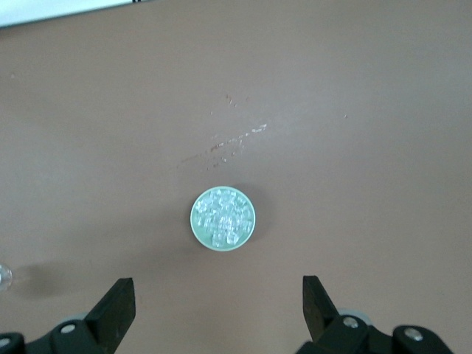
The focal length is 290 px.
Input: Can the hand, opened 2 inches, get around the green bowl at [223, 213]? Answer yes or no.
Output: No
